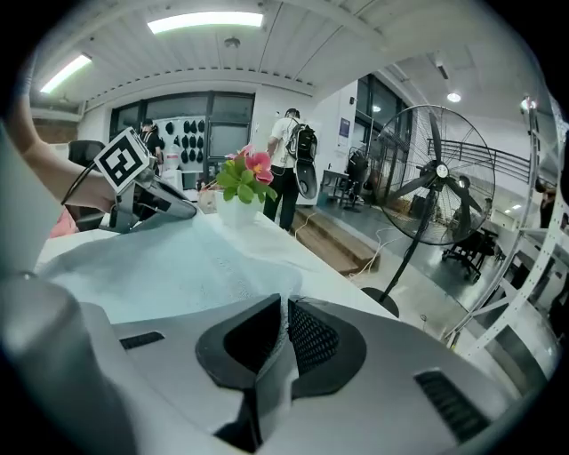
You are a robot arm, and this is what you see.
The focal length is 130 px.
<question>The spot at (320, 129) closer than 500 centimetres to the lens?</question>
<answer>Yes.</answer>
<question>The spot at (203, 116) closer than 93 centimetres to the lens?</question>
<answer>No.</answer>
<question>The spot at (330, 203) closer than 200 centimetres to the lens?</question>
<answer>No.</answer>
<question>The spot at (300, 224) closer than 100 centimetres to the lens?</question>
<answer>No.</answer>
